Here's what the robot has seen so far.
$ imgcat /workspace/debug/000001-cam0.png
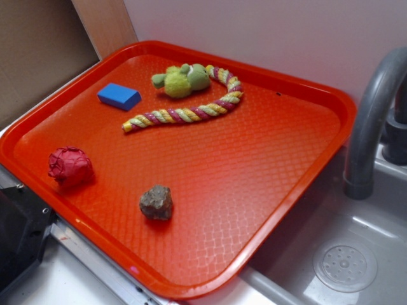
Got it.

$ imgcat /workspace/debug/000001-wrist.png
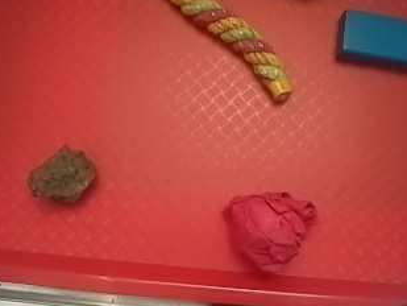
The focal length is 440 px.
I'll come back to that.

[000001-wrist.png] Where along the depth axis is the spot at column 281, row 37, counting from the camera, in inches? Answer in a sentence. From where the picture was taken, the spot at column 281, row 37 is about 11.7 in away.
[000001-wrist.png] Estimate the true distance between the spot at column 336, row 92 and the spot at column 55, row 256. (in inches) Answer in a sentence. Taking depth into account, the spot at column 336, row 92 and the spot at column 55, row 256 are 8.4 in apart.
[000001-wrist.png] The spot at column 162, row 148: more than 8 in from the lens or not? Yes.
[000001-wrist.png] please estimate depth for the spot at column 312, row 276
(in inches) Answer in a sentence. Looking through the camera, the spot at column 312, row 276 is about 10.9 in away.
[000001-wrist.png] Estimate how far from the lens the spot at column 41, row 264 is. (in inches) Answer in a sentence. The z-distance from the camera to the spot at column 41, row 264 is 10.6 in.
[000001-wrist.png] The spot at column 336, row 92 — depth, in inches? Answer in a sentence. The estimated depth of the spot at column 336, row 92 from the camera is 11.5 in.
